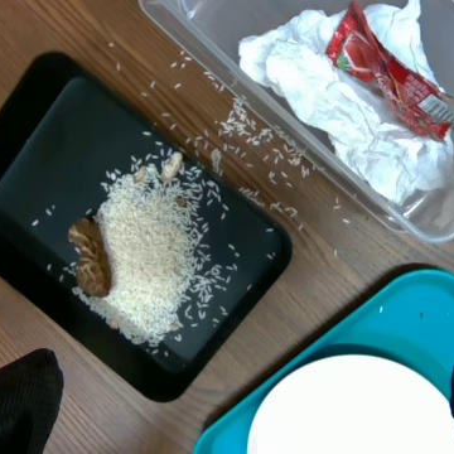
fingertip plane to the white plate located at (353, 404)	19 cm
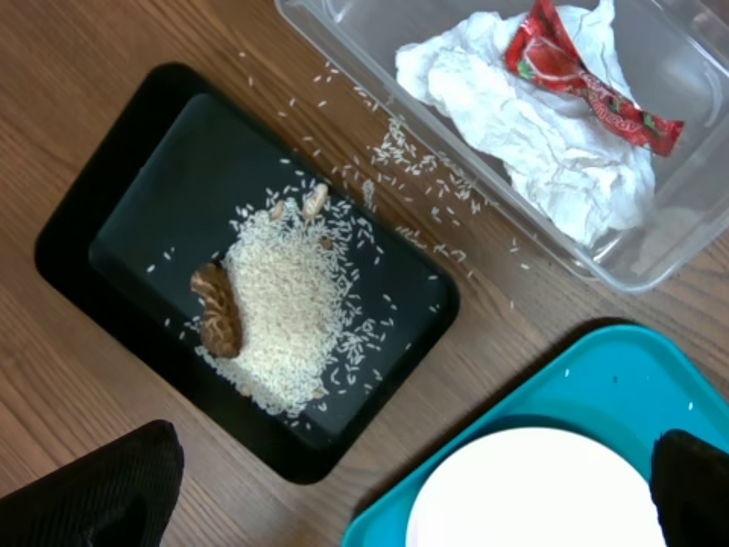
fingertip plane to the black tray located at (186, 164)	30 cm
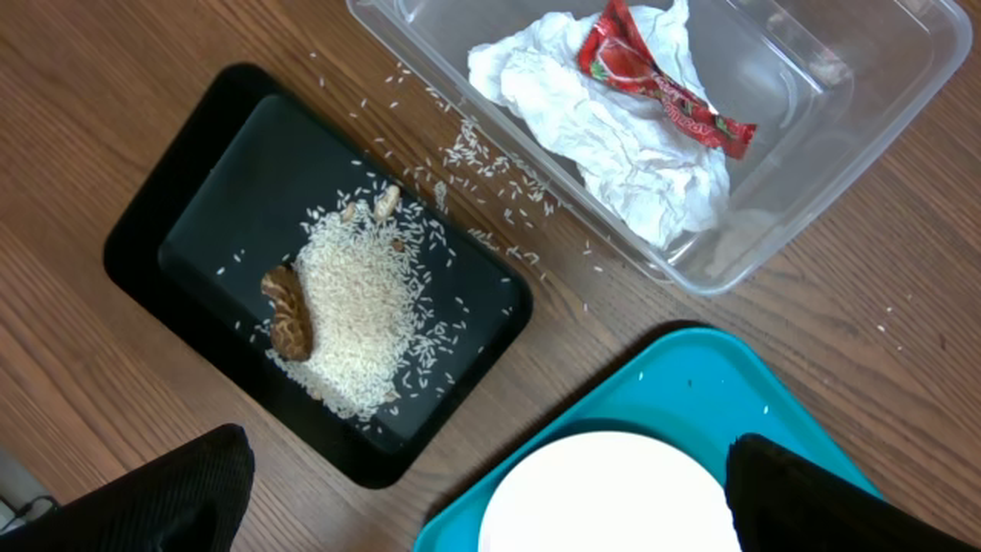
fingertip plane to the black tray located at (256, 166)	30 cm
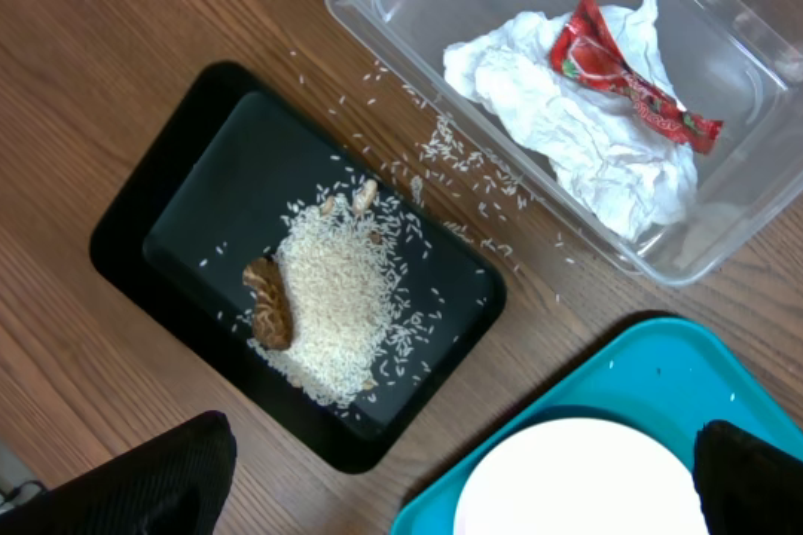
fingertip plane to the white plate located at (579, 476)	19 cm
